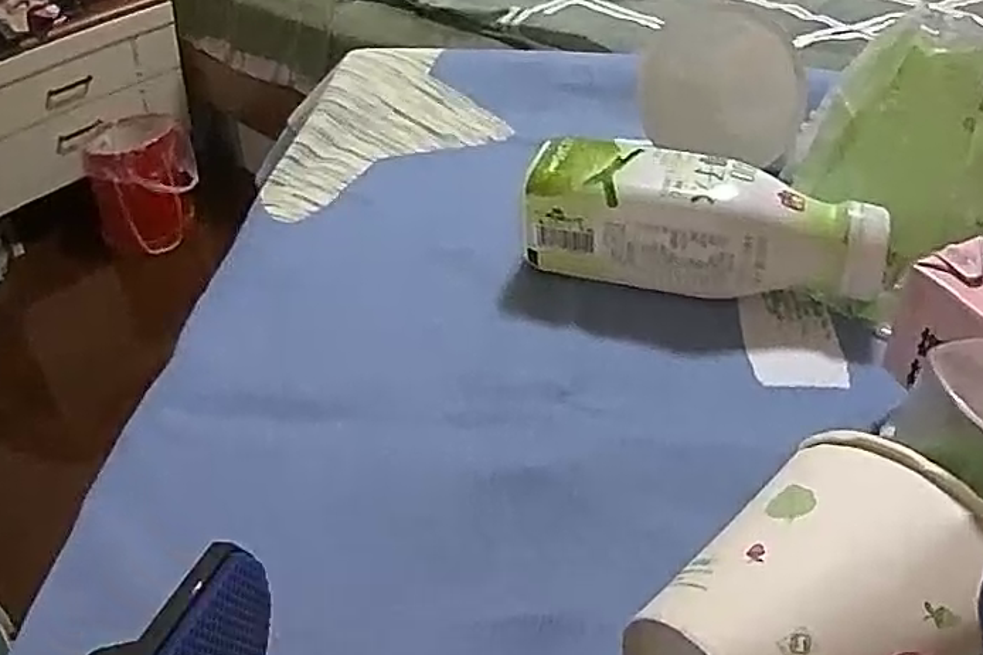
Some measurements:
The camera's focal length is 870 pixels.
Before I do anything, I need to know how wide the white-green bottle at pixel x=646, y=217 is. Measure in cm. 5.9 cm
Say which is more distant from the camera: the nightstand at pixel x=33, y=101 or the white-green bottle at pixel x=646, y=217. The nightstand
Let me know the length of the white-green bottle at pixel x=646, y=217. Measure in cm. 15.2 cm
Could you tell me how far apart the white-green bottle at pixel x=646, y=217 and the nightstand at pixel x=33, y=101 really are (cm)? 184.1 cm
